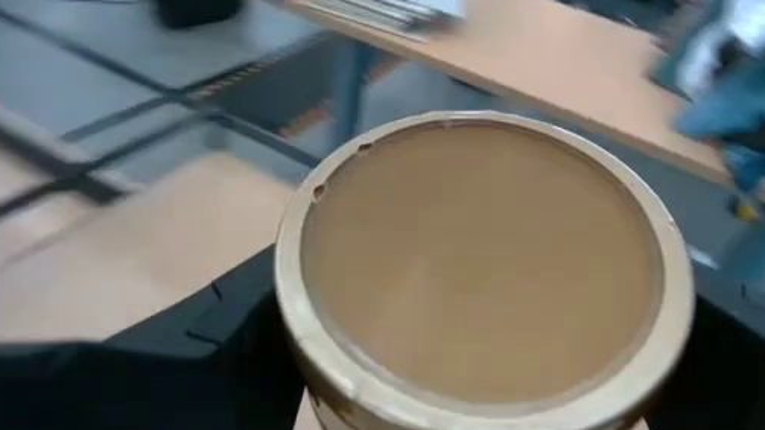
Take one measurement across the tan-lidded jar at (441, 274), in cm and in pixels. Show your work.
Physical span ≈ 6.0 cm
Opposite edges: (274, 274), (691, 274)
Span in pixels = 691 - 274 = 417 px
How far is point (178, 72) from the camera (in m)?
2.255
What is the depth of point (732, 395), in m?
0.066
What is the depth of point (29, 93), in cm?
190.7
